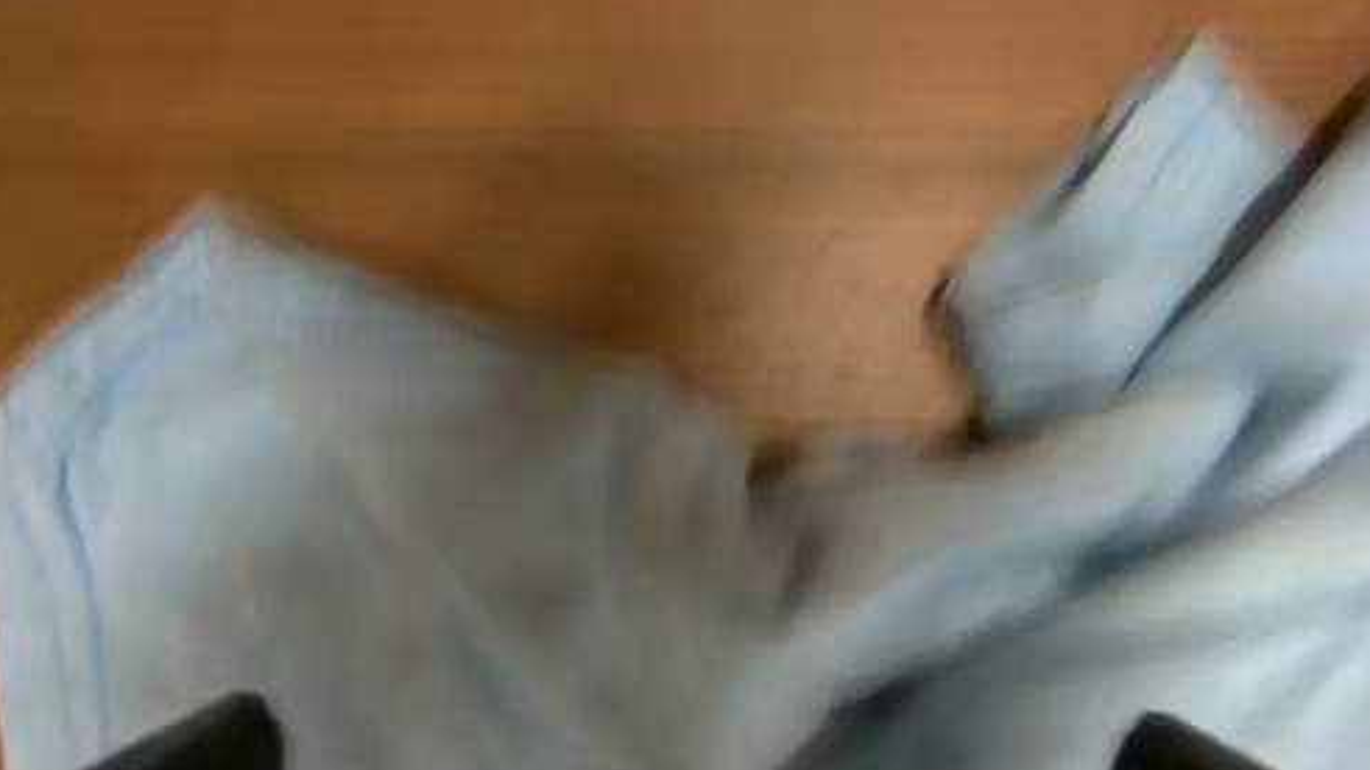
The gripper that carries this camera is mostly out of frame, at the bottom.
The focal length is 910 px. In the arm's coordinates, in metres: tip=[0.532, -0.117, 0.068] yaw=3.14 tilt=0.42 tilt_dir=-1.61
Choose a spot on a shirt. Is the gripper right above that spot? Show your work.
Shirt: at (506, 537)
Where the gripper would land: (691, 597)
Gap right in the image ≈ -0.033 m
Gap up in the image ≈ 0.011 m
Image right, in the arm's axes = (cos(yaw), sin(yaw)) = (cos(3.14), sin(3.14)) = (-1.000, 0.002)
Image up, in the arm's axes = (-sin(yaw), cos(yaw)) = (-0.002, -1.000)
Move = gap right × image right + gap up × image up = -0.033 × (-1.000, 0.002) + 0.011 × (-0.002, -1.000) = (0.033, -0.011) m
Target = tip + move = (0.532, -0.117) + (0.033, -0.011) = (0.565, -0.128) m
Length of the move = √(0.033² + (-0.011)²) = 0.035 m
Lined up (within 0.02 m)? 0.035 ≥ 0.02, so no
